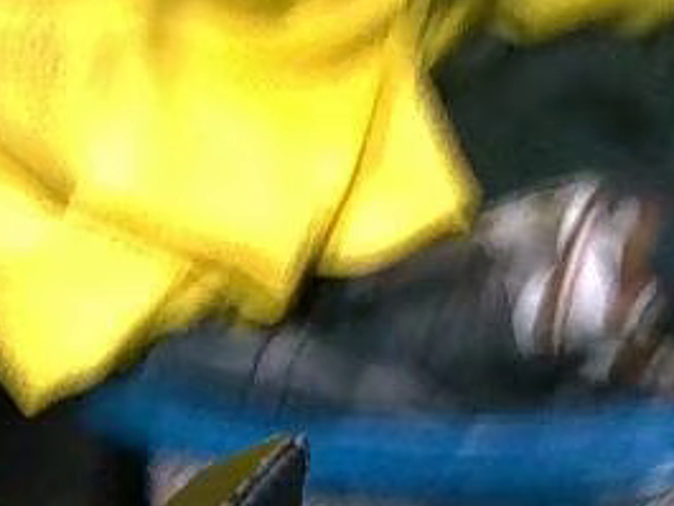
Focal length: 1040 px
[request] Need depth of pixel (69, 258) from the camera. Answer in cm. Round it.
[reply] 20 centimeters
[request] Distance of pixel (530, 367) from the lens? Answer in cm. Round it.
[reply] 20 centimeters
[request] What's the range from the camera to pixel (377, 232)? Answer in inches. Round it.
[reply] 8 inches
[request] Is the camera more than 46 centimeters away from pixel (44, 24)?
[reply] no
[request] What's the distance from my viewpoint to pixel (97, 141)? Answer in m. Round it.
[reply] 0.20 meters
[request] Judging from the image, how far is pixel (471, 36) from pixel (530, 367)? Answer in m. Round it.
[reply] 0.08 meters
